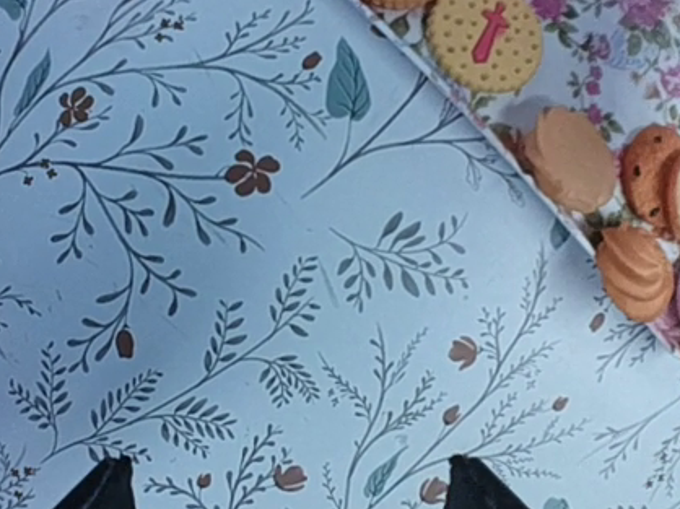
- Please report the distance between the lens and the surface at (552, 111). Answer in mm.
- 193 millimetres
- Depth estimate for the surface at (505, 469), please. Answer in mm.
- 209 millimetres
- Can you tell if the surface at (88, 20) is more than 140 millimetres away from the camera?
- Yes
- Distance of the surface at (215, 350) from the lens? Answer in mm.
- 198 millimetres
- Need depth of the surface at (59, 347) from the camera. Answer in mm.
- 192 millimetres
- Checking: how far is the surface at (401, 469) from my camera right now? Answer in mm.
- 205 millimetres
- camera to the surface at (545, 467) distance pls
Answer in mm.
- 211 millimetres
